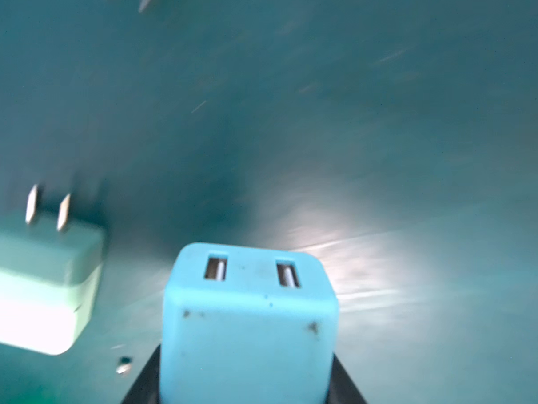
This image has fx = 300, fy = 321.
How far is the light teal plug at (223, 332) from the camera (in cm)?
7.6
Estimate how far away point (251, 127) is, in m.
0.13
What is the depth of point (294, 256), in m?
0.10
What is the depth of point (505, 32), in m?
0.13
